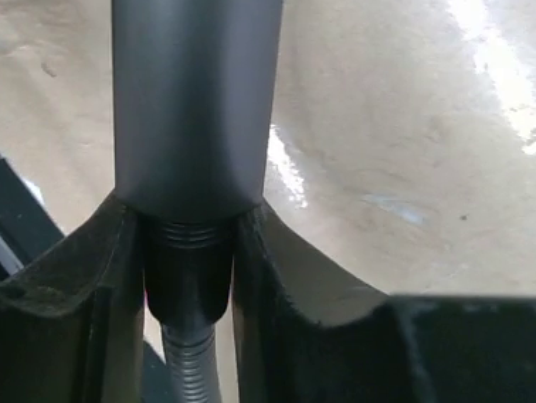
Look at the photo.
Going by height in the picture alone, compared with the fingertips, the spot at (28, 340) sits lower.
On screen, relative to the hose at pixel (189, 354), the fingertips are higher.
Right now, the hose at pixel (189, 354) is 4.2 centimeters from the gripper tips.
